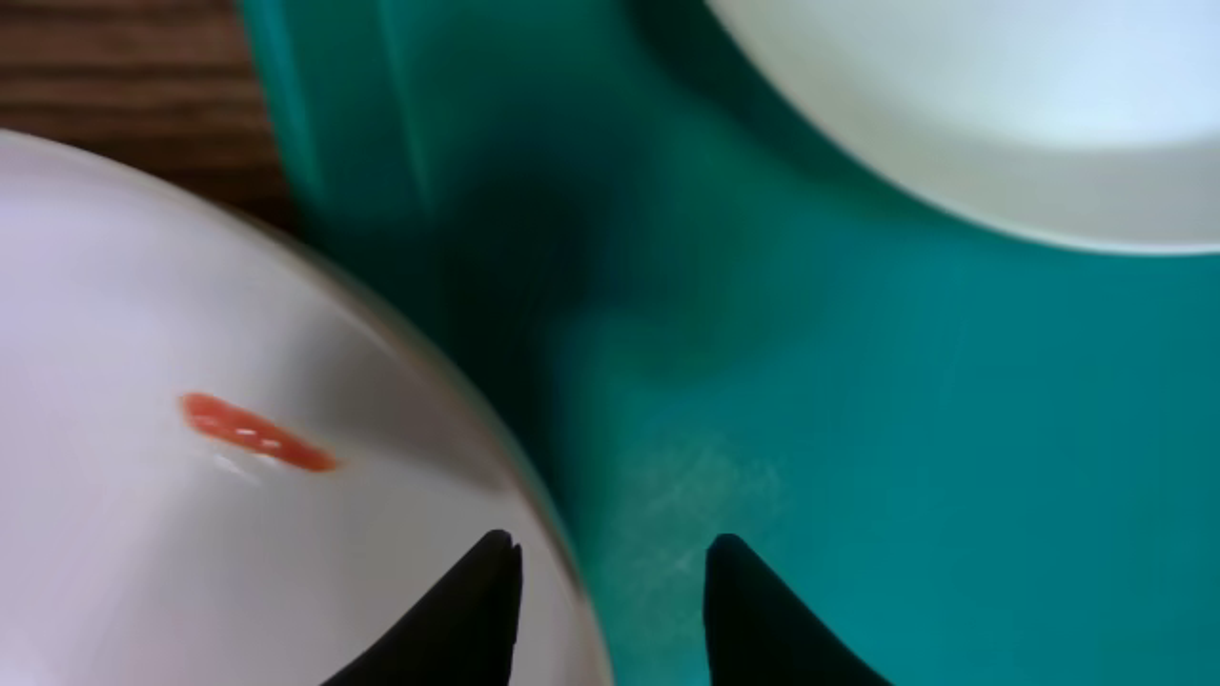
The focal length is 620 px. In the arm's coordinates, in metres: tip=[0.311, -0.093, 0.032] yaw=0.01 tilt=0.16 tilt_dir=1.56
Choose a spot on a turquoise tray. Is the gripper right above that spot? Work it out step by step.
Turquoise tray: at (790, 364)
Going straight down, the gripper lands at: (607, 451)
Gap right in the picture ≈ 0.038 m
Gap up in the picture ≈ 0.020 m
Picture right, in the arm's axes = (cos(yaw), sin(yaw)) = (cos(0.01), sin(0.01)) = (1.000, 0.010)
Picture up, in the arm's axes = (-sin(yaw), cos(yaw)) = (-0.010, 1.000)
Move = gap right · picture right + gap up · picture up = 0.038 · (1.000, 0.010) + 0.020 · (-0.010, 1.000) = (0.038, 0.020) m
Target = tip + move = (0.311, -0.093) + (0.038, 0.020) = (0.349, -0.073) m
Length of the move = √(0.038² + 0.020²) = 0.043 m
Lined up (within 0.02 m)? 0.043 ≥ 0.02, so no
